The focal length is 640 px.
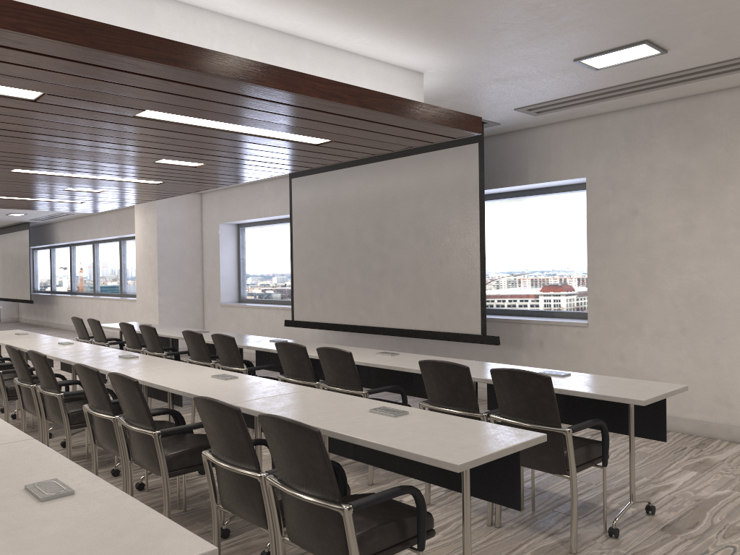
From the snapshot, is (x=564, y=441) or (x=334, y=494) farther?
(x=564, y=441)

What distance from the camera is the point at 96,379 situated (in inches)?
146

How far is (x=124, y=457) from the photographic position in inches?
147

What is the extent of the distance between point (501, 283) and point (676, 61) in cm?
340

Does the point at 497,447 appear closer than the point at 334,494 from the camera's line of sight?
No

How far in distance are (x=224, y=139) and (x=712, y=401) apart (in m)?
4.56

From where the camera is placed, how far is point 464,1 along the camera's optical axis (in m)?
3.51

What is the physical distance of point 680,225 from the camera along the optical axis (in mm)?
5617

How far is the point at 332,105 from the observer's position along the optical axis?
12.6 ft

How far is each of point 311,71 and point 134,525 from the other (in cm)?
305

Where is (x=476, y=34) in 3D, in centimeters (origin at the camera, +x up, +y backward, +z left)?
(152, -399, -66)

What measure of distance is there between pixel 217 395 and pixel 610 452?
3218 mm

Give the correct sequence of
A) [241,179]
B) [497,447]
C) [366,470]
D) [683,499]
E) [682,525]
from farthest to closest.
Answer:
1. [241,179]
2. [366,470]
3. [683,499]
4. [682,525]
5. [497,447]

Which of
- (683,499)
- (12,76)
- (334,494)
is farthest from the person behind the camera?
(683,499)

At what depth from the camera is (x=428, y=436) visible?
262 centimetres

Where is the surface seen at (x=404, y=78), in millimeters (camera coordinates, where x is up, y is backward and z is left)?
(1441, -4634, -248)

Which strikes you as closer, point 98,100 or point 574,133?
point 98,100

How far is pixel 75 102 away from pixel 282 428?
8.16ft

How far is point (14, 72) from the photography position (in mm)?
3140

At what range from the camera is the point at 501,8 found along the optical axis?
11.8 feet

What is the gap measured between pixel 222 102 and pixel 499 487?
8.58 feet

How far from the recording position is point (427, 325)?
6949mm

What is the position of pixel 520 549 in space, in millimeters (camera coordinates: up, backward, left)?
(-1417, -3341, -785)
